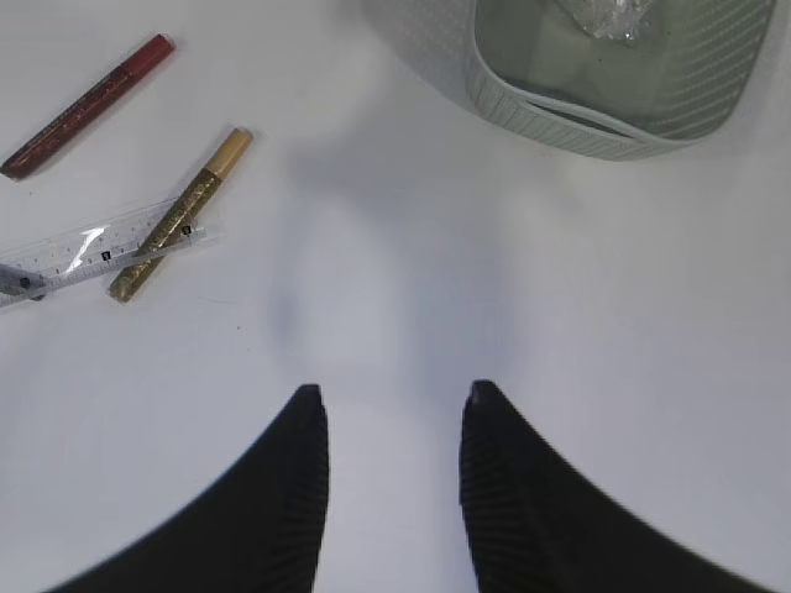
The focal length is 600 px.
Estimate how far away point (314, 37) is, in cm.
40.2
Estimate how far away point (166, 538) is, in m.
0.070
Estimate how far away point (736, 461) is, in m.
0.391
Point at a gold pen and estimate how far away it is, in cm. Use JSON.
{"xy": [204, 185], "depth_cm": 38.0}
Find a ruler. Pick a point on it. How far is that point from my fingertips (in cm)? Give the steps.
Where the fingertips would meet: pixel (392, 400), depth ≈ 12.1 cm
Ruler: pixel (103, 247), depth ≈ 38.1 cm
Ahead = object depth − fingertip depth = 38.1 − 12.1 = 26.0 cm
Right of the fingertips ≈ -18.3 cm
Down from the fingertips ≈ -4.1 cm
Straight-line distance = √(ahead² + right² + down²) = √(26.0² + (-18.3)² + (-4.1)²) = 32.1 cm
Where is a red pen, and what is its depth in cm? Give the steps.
Location: (146, 58)
Edge pixels: (8, 176), (168, 39)
Apparent size = √((168 − 8)² + (176 − 39)²) = 211 px
Actual size ≈ 13.0 cm
Depth = focal length × actual size / apparent size = 600 × 13.0 / 211 = 37.0 cm
